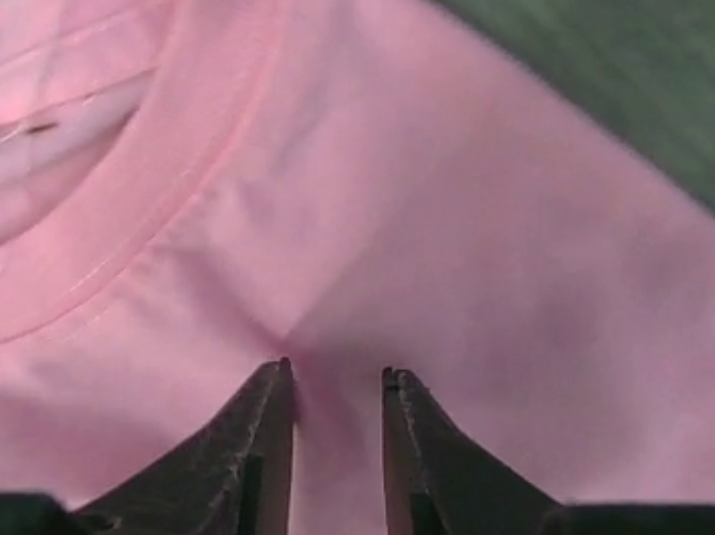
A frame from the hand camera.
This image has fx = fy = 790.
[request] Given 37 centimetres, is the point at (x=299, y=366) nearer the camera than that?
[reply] Yep.
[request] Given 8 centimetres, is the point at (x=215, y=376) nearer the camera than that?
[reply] Nope.
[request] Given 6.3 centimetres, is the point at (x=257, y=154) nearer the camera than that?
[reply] Nope.
